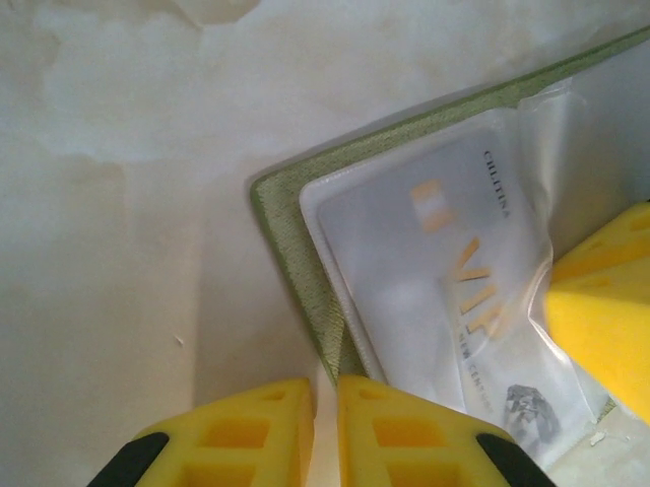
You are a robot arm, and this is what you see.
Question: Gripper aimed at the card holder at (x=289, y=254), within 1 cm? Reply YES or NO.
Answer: NO

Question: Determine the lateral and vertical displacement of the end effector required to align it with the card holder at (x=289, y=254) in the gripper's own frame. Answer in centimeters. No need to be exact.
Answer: 1 cm to the left; 3 cm up

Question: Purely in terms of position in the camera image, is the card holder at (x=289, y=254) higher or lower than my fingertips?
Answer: higher

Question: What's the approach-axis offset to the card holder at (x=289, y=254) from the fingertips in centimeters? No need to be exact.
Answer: 1 cm

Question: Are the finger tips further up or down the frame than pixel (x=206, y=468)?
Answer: up

